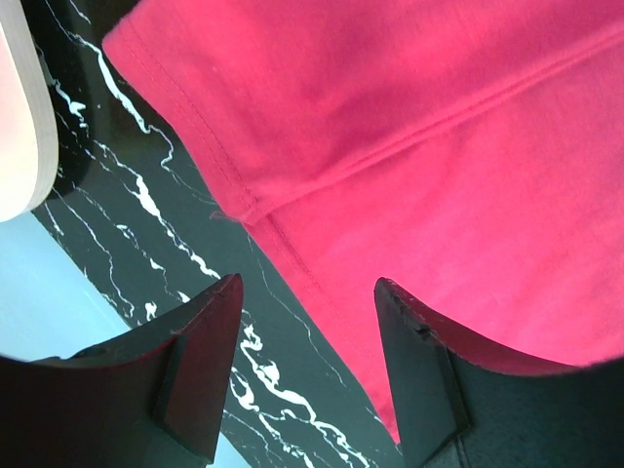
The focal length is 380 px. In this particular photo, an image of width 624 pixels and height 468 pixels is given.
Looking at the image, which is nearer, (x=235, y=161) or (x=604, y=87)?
(x=604, y=87)

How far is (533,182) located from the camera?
17.3 cm

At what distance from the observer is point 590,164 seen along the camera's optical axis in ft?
0.53

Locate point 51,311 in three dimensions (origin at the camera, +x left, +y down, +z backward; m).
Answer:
(0.220, 0.062, -0.316)

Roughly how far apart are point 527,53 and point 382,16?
6.1 cm

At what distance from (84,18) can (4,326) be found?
23.4 cm

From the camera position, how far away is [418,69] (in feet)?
0.54

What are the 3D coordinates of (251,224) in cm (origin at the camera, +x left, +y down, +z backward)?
(3.7, -0.8, -22.5)

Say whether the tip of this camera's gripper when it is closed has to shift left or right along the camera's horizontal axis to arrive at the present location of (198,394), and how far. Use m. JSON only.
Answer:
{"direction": "left", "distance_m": 0.027}

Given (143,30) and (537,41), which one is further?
(143,30)

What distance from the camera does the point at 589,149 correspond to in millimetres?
160

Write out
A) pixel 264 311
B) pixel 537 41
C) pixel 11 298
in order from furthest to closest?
1. pixel 11 298
2. pixel 264 311
3. pixel 537 41

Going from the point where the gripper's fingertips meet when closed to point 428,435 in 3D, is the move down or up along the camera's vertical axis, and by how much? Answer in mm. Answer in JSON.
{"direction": "down", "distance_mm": 26}

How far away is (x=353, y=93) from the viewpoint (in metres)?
0.18

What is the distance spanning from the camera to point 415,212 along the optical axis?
0.20 meters

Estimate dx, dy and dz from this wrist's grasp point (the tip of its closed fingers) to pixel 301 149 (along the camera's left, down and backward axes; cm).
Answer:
(0.4, -6.5, -4.9)

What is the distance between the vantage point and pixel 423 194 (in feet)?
0.63

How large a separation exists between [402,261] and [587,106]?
10.9cm

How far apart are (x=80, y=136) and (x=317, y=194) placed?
16.5 cm

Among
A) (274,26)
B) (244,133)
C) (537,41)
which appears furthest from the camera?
(244,133)

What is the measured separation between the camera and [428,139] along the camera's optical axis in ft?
0.58

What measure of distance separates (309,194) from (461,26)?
105 mm

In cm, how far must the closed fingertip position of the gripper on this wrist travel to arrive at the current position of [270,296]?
11.2

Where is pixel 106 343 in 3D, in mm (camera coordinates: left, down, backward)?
(45, 23, -82)

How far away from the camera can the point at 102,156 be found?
0.811 ft

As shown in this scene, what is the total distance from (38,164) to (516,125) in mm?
266

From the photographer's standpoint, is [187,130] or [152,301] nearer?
[187,130]
